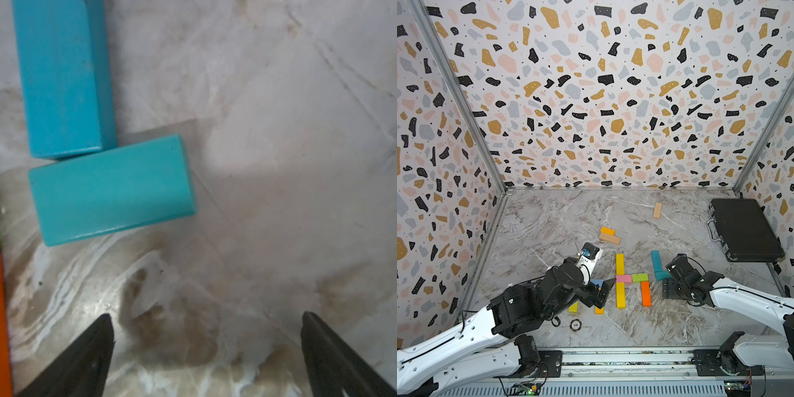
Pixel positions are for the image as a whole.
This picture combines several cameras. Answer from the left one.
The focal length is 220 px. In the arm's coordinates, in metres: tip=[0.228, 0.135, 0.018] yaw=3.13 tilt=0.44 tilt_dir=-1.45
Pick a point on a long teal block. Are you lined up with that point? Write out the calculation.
Long teal block: at (63, 75)
Spot straight below the gripper: (211, 318)
Gap right in the image ~ -0.054 m
Gap up in the image ~ 0.093 m
Image right, in the arm's axes = (cos(yaw), sin(yaw)) = (cos(3.13), sin(3.13)) = (-1.000, 0.012)
Image up, in the arm's axes = (-sin(yaw), cos(yaw)) = (-0.012, -1.000)
Move = gap right * image right + gap up * image up = -0.054 * (-1.000, 0.012) + 0.093 * (-0.012, -1.000) = (0.053, -0.094) m
Target = tip + move = (0.228, 0.135) + (0.053, -0.094) = (0.281, 0.041) m
Length of the move = sqrt(0.053**2 + (-0.094)**2) = 0.108 m
Lined up (within 0.02 m)? 0.108 >= 0.02, so no
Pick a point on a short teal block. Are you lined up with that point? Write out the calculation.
Short teal block: at (107, 190)
Spot straight below the gripper: (211, 318)
Gap right in the image ~ -0.039 m
Gap up in the image ~ 0.054 m
Image right, in the arm's axes = (cos(yaw), sin(yaw)) = (cos(3.13), sin(3.13)) = (-1.000, 0.012)
Image up, in the arm's axes = (-sin(yaw), cos(yaw)) = (-0.012, -1.000)
Move = gap right * image right + gap up * image up = -0.039 * (-1.000, 0.012) + 0.054 * (-0.012, -1.000) = (0.038, -0.054) m
Target = tip + move = (0.228, 0.135) + (0.038, -0.054) = (0.266, 0.081) m
Length of the move = sqrt(0.038**2 + (-0.054)**2) = 0.066 m
Lined up (within 0.02 m)? 0.066 >= 0.02, so no
